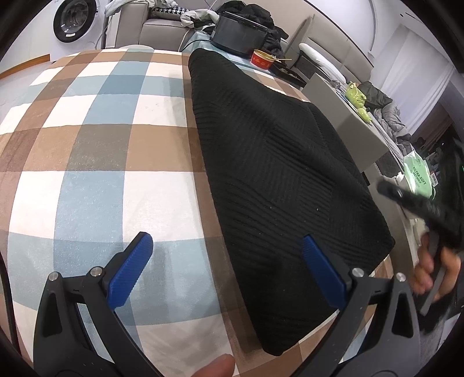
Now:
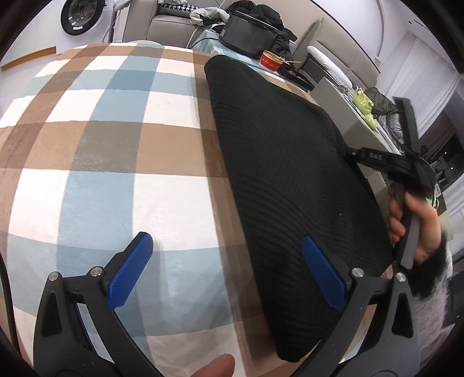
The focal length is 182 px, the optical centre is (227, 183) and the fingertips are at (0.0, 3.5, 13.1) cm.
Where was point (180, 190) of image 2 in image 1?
[167, 185]
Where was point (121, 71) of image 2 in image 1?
[112, 76]
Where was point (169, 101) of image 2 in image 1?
[158, 103]
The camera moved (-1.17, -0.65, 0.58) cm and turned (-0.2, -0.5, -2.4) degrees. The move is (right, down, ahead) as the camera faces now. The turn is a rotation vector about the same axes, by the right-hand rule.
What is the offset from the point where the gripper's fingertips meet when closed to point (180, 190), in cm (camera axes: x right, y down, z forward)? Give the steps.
In image 1: (167, 185)
Lens distortion: too large to triangulate
Depth ≈ 13.9 cm
Right of the camera = (x − centre x) × depth / focal length = (180 − 227) × 13.9 / 182 = -3.6 cm
Down from the camera = (y − centre y) × depth / focal length = (190 − 183) × 13.9 / 182 = 0.5 cm
Offset = (right, down, depth) − fingertips = (-3.6, 0.5, 13.9) − (0.0, 3.5, 13.1) = (-3.6, -3.0, 0.8) cm
Between the fingers? no
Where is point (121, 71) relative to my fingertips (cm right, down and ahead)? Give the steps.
In image 1: (112, 76)
Lens distortion: too large to triangulate
Depth ≈ 19.0 cm
Right of the camera ≈ -15.2 cm
Down from the camera ≈ -16.2 cm
Offset = (right, down, depth) − fingertips = (-15.2, -16.2, 19.0) − (0.0, 3.5, 13.1) = (-15.2, -19.7, 5.9) cm
Between the fingers? no
